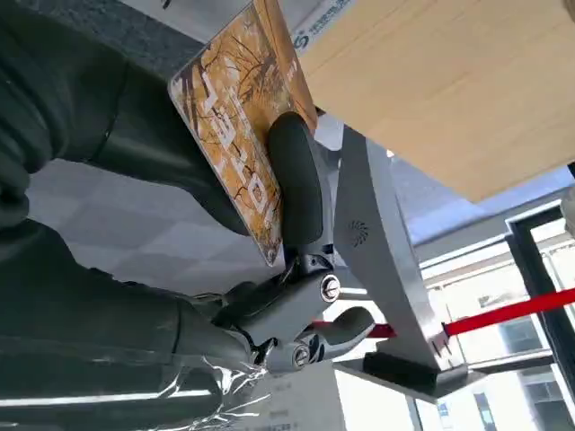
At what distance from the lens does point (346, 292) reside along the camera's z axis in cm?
364.9

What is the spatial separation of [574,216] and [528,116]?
582 millimetres

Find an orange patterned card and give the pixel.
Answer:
(230, 118)

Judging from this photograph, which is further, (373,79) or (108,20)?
(108,20)

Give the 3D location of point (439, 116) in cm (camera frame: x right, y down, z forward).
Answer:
(13.8, -9.0, 34.6)

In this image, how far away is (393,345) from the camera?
46.62 inches

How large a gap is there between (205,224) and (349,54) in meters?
2.190

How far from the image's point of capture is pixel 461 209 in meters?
2.968

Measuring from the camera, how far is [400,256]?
1290mm

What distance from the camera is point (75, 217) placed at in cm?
201.4

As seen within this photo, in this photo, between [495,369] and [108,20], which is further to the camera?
[495,369]

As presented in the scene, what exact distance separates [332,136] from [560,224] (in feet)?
8.681

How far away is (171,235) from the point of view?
244.2 centimetres

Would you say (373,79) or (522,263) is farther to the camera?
(522,263)

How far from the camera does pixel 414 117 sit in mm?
341

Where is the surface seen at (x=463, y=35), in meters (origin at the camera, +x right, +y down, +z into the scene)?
(0.121, -0.124, 0.263)

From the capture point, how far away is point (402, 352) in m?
1.164

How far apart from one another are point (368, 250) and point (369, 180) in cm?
24.3
